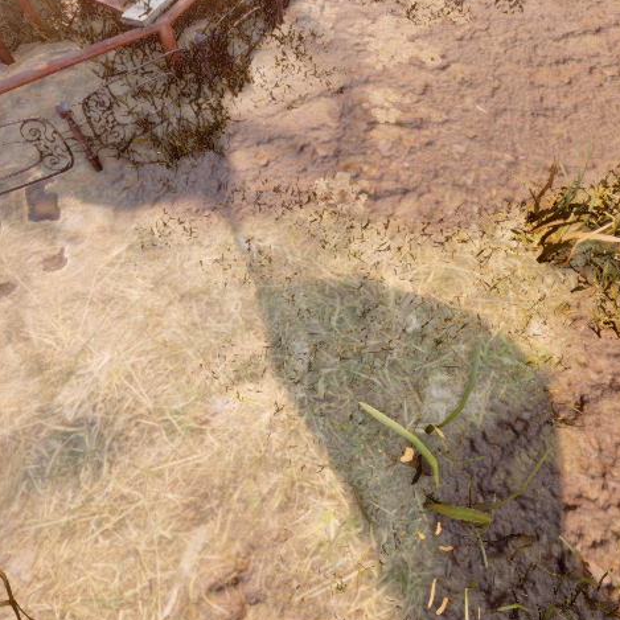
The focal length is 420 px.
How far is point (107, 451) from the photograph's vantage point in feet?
12.4

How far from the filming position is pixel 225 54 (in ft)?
19.7

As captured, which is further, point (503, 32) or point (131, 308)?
point (503, 32)

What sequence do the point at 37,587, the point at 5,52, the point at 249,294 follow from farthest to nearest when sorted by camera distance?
the point at 5,52 > the point at 249,294 > the point at 37,587

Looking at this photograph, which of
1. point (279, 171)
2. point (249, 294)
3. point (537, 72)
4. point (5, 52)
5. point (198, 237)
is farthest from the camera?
point (5, 52)

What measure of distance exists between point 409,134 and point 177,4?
3911mm

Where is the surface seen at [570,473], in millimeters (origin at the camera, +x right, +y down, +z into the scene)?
(2160, 1346, 3555)

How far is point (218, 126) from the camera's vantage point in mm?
5599

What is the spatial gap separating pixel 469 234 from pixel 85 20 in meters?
6.83

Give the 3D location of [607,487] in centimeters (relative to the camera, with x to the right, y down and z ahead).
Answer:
(243, 143, 350)

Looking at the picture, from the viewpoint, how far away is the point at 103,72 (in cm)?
620

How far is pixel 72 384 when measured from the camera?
4088 mm

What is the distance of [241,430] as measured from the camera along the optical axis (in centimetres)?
381

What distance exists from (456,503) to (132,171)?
17.5 ft

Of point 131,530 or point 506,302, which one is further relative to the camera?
point 506,302

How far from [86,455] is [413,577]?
9.35ft

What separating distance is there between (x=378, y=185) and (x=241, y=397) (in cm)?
302

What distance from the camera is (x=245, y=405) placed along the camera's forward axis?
12.8ft

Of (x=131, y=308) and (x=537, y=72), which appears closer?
(x=131, y=308)

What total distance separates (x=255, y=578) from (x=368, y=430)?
1407 millimetres

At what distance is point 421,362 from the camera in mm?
4035

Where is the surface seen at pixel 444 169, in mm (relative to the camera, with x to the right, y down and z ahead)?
(1716, -1791, 5252)

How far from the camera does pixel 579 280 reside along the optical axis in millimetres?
4593
